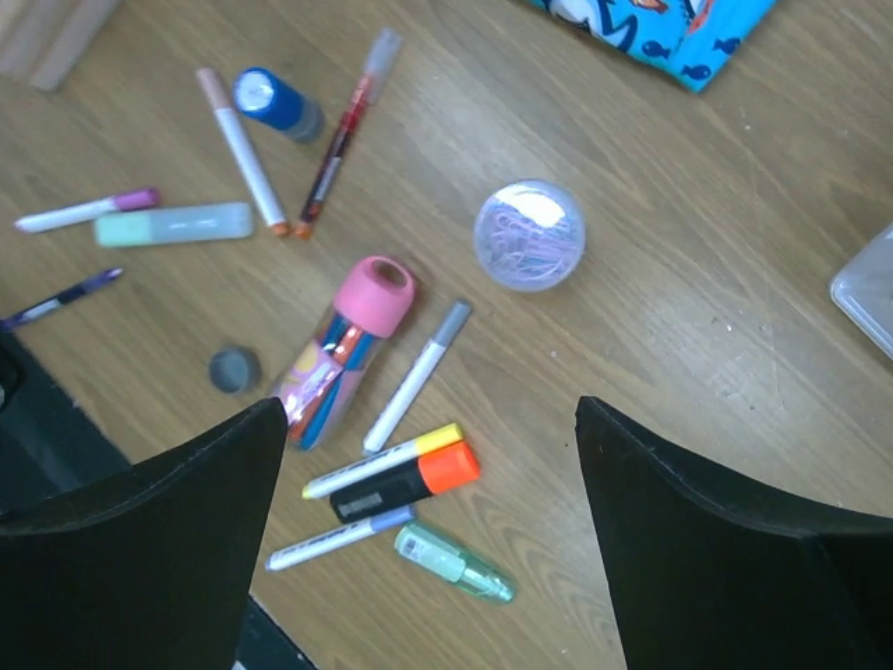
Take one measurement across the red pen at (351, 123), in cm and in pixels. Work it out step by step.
True size ≈ 14.2 cm
Opposite edges: (300, 237), (393, 31)
Size in pixels = sqrt((393 - 300)^2 + (237 - 31)^2) = 226 px
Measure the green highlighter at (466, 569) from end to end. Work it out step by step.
True size ≈ 8.6 cm
Opposite edges: (399, 533), (514, 596)
Size in pixels = sqrt((514 - 399)^2 + (596 - 533)^2) = 131 px
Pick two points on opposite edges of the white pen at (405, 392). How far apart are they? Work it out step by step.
True size ≈ 12.1 cm
Opposite edges: (366, 453), (465, 302)
Size in pixels = sqrt((465 - 366)^2 + (453 - 302)^2) = 181 px
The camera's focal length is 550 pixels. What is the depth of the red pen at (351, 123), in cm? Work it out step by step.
Depth = focal length * true size / size in pixels = 550 * 14.2 / 226 = 34.6 cm
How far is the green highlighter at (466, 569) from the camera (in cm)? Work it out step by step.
Depth = focal length * true size / size in pixels = 550 * 8.6 / 131 = 36.1 cm
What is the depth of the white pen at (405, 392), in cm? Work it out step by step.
Depth = focal length * true size / size in pixels = 550 * 12.1 / 181 = 36.8 cm
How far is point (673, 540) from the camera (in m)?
0.09
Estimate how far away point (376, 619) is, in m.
0.39
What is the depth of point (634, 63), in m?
0.32
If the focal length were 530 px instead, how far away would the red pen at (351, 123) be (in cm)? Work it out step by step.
Depth = focal length * true size / size in pixels = 530 * 14.2 / 226 = 33.3 cm
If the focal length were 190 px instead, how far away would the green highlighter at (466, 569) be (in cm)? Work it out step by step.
Depth = focal length * true size / size in pixels = 190 * 8.6 / 131 = 12.5 cm
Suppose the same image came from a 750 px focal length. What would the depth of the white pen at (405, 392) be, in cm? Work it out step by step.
Depth = focal length * true size / size in pixels = 750 * 12.1 / 181 = 50.1 cm
